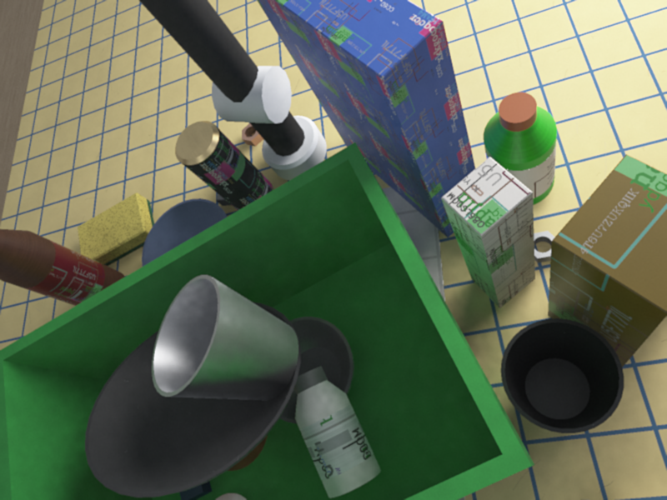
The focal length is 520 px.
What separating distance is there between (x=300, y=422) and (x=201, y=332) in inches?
4.45

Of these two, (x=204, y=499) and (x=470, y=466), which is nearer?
(x=470, y=466)

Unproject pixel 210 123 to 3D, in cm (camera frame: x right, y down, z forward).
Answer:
(-12.7, -13.1, 53.4)

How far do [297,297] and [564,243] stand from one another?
1.052 feet

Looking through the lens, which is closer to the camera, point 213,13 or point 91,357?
point 213,13

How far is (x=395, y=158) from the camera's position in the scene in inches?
17.94

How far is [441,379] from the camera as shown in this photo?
0.487 metres

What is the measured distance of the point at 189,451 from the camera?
1.353 ft

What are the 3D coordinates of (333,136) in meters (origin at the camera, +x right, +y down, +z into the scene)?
(0.001, -0.142, 0.643)

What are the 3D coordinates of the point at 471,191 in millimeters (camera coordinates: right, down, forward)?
(94, -40, 351)

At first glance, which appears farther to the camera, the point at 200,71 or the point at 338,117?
the point at 200,71

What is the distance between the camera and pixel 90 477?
1.597 feet

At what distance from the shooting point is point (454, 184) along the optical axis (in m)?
0.470

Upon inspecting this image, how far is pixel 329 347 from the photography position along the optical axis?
53.1cm

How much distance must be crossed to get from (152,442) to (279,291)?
193 millimetres

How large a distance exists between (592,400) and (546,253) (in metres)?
0.136

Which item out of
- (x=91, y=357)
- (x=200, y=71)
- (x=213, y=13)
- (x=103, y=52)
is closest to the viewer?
(x=213, y=13)

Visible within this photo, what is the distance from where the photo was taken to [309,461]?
1.650ft

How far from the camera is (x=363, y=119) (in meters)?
0.442

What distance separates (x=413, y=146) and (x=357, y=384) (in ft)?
0.818

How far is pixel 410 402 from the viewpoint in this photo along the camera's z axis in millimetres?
489

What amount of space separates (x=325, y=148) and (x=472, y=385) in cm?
38.9

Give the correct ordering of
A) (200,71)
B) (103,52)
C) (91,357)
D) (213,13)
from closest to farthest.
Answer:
(213,13) → (91,357) → (200,71) → (103,52)
